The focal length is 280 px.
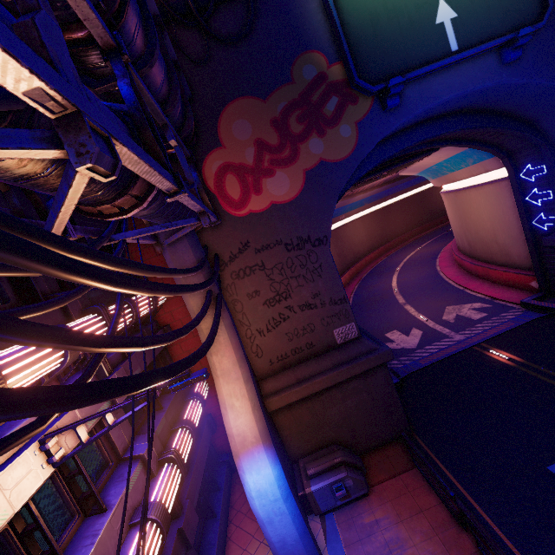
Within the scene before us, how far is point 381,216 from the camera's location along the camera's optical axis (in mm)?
50656

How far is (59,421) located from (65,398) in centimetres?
523

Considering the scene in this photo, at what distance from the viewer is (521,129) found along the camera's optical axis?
44.8 ft

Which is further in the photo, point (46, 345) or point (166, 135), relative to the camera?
point (166, 135)

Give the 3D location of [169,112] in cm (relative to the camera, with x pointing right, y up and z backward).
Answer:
(-261, 400, -672)

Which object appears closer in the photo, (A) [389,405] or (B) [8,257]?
(B) [8,257]

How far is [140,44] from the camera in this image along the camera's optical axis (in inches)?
198

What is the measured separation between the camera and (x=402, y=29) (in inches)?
377

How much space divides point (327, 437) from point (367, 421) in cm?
175

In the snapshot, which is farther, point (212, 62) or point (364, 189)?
point (364, 189)

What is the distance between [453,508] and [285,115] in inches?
549

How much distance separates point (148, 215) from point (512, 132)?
17440 millimetres

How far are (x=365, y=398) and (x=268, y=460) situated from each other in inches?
204

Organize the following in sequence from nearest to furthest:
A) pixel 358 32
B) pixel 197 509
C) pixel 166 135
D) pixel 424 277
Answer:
1. pixel 166 135
2. pixel 358 32
3. pixel 197 509
4. pixel 424 277

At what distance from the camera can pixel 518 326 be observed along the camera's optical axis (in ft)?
51.4

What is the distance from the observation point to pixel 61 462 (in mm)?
5098

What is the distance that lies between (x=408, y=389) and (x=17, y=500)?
48.7ft

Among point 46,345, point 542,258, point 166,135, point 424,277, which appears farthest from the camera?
point 424,277

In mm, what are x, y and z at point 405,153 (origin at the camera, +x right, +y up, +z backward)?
(7101, 6861, -15406)

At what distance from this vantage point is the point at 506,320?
54.8 feet

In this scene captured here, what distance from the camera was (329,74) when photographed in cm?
1013

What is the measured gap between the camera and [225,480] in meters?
12.1

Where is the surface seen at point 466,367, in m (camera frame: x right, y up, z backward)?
(9.69, -4.59, -14.19)
